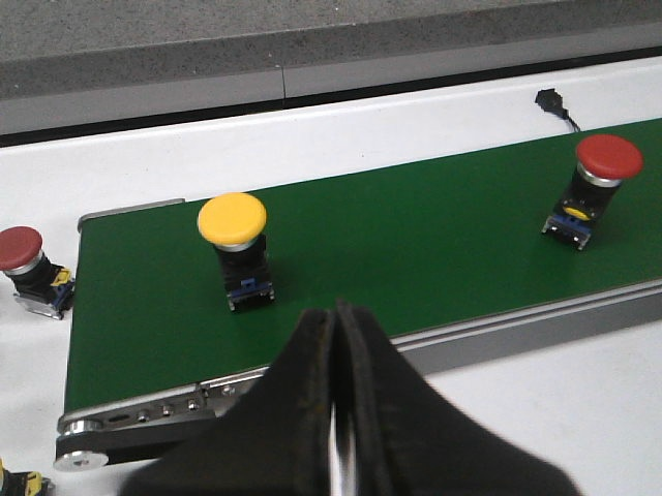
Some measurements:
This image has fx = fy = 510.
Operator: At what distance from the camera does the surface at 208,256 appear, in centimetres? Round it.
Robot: 36
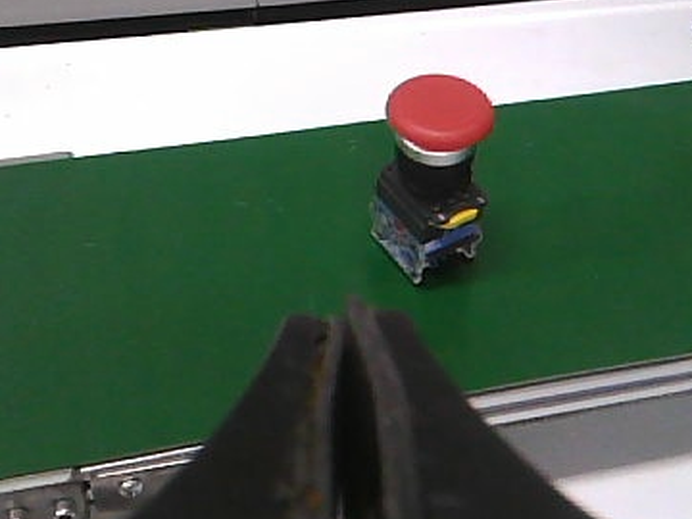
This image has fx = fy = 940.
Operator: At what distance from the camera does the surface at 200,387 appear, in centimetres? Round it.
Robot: 34
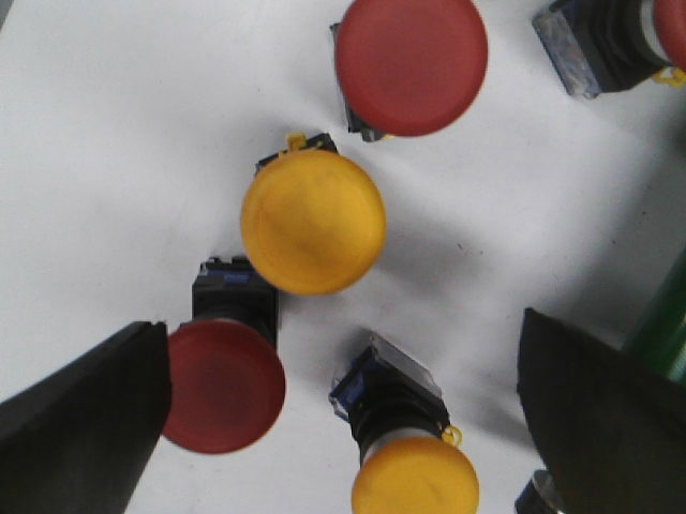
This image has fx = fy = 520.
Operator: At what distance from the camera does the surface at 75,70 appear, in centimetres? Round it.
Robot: 19
